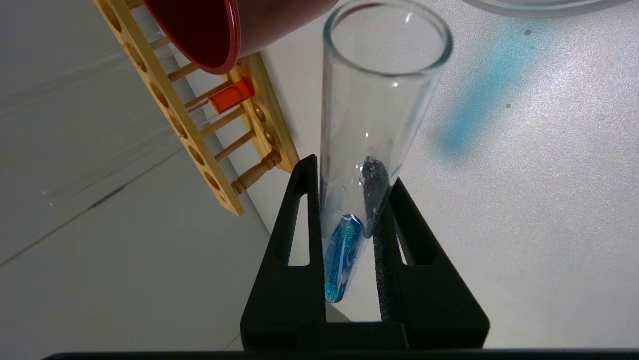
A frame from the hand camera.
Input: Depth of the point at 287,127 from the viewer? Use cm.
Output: 32.1cm
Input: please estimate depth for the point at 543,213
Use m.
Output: 0.171m
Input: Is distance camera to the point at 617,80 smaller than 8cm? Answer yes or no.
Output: no
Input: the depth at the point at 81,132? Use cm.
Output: 40.1cm
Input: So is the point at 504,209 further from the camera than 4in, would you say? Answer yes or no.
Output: yes
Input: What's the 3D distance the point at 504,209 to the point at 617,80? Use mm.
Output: 90mm
